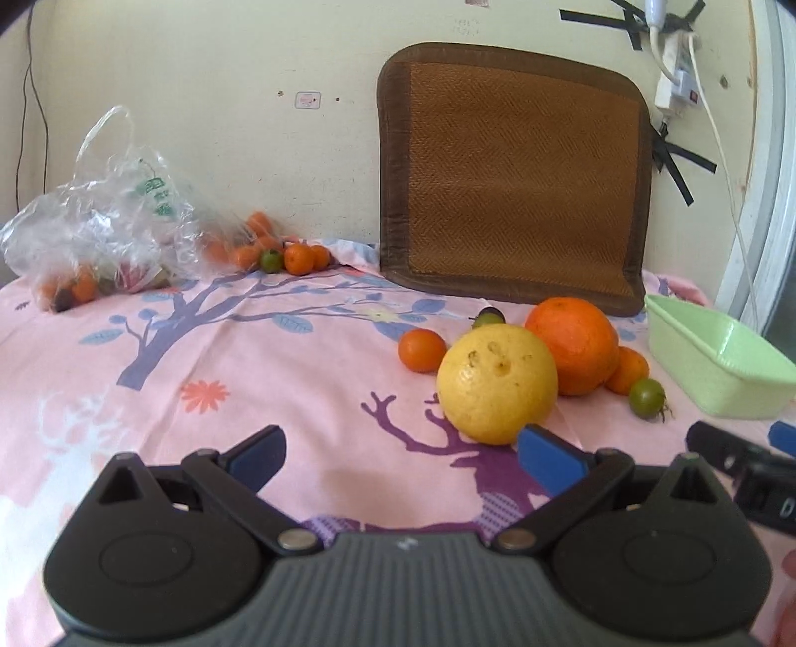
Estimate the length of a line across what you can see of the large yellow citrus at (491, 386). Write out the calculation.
Physical size ≈ 6.1 cm
Opposite edges: (446, 417), (547, 349)
Apparent size = √((547 − 446)² + (417 − 349)²) = 122 px
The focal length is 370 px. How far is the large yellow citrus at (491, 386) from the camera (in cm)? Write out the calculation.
Depth = focal length × physical size / apparent size = 370 × 6.1 / 122 = 18.5 cm
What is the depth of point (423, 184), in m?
0.430
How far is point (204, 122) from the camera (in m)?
0.379
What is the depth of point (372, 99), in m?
0.385
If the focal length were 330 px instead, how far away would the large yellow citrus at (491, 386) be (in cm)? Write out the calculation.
Depth = focal length × physical size / apparent size = 330 × 6.1 / 122 = 16.5 cm
